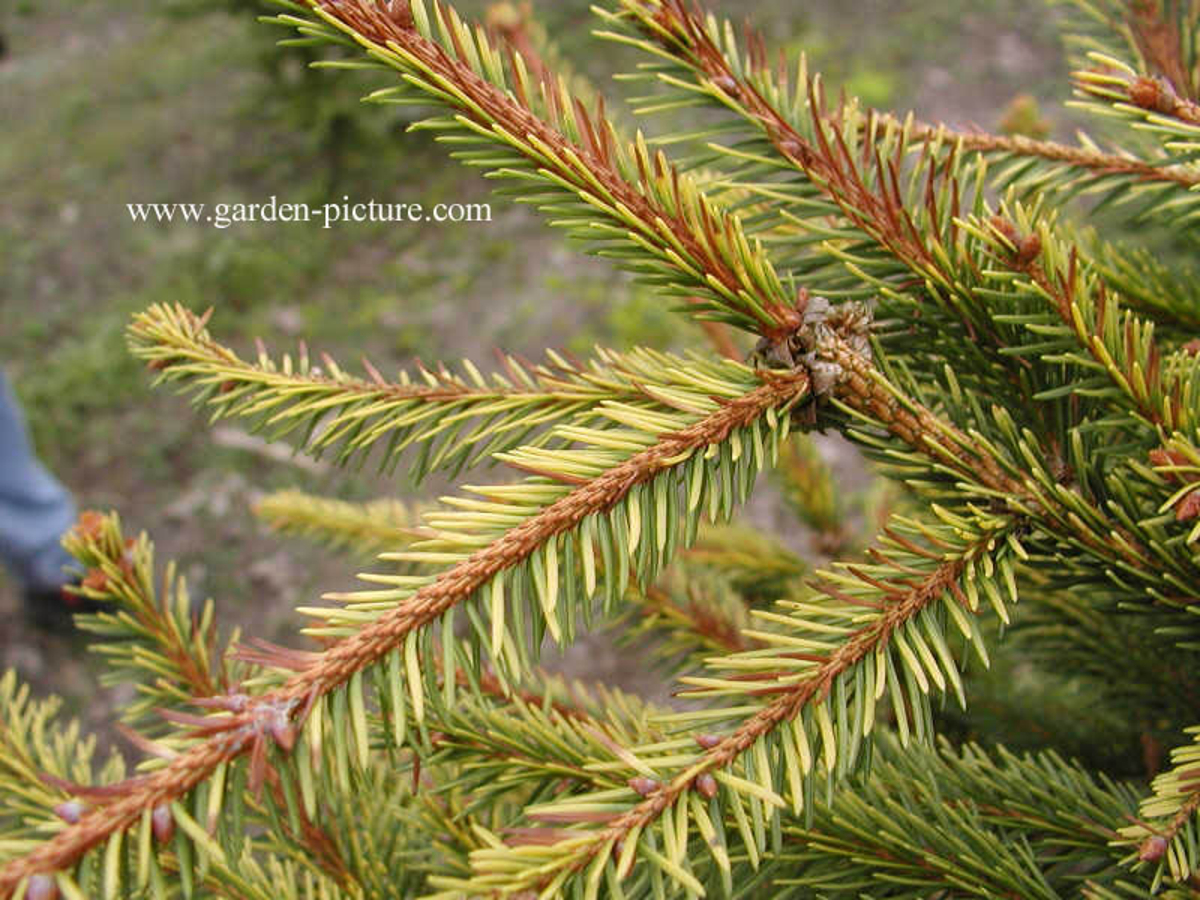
(1) the dark shoe at (57, 606) how wide
Measure in feet. Reply in plain English.
Solution: Around 0.4 feet, I'd say.
(2) Camera-to-dark shoe at (57, 606) range? Measure in feet. Reply in plain English.
Solution: It's 12.3 feet away.
